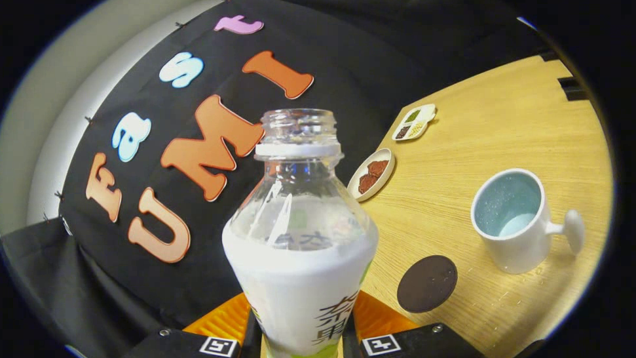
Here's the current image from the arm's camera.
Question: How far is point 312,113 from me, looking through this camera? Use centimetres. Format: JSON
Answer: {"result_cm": 8.2}

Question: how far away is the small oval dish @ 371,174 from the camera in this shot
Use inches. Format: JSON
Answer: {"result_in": 25.3}

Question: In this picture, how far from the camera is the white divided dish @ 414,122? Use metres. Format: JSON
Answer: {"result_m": 0.637}

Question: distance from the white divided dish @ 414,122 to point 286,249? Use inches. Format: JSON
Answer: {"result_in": 27.6}

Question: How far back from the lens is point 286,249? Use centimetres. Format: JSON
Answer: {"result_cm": 6.8}

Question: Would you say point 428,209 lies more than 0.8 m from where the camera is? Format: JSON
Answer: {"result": false}

